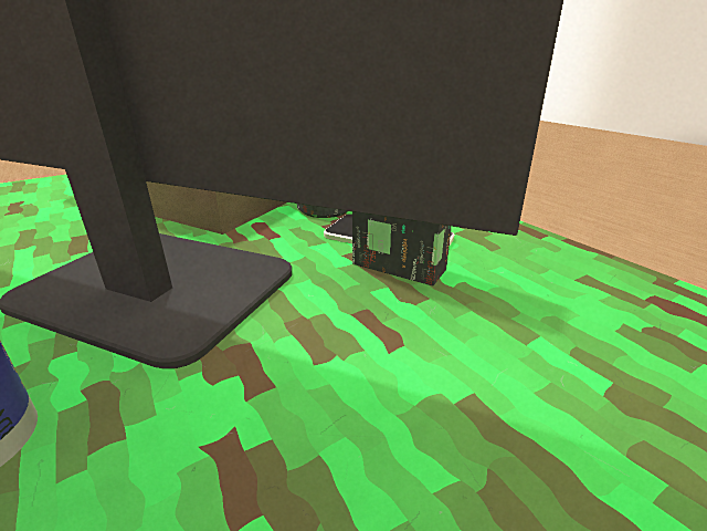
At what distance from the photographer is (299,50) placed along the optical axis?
235 mm

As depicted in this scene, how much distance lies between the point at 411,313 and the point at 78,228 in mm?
442

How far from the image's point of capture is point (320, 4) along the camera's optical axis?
0.722 ft

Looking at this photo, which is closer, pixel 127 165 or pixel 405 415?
pixel 405 415

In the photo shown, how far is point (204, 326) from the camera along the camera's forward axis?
32.4 cm

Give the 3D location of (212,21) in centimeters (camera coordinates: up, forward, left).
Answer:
(14.7, 24.8, 8.5)

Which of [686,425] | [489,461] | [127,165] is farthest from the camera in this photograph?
[127,165]

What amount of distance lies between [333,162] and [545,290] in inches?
9.74

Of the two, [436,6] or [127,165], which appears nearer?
[436,6]

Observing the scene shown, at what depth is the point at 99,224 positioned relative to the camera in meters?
0.34

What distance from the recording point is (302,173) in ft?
0.89

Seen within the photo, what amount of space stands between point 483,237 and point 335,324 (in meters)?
0.24

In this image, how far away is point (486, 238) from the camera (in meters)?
0.49

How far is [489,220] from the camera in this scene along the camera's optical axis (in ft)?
0.77

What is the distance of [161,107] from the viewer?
11.50 inches

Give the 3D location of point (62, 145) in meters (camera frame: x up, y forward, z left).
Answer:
(0.090, 0.311, 0.219)

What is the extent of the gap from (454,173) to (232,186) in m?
0.16

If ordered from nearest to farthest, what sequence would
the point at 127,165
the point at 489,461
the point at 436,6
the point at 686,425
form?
the point at 436,6 → the point at 489,461 → the point at 686,425 → the point at 127,165

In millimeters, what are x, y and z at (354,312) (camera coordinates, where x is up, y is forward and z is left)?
(-41, 357, 0)

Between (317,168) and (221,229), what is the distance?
274 mm

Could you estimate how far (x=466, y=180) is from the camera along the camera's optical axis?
0.757 feet

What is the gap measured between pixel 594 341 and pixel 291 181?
260 millimetres

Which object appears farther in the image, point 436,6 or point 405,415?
point 405,415
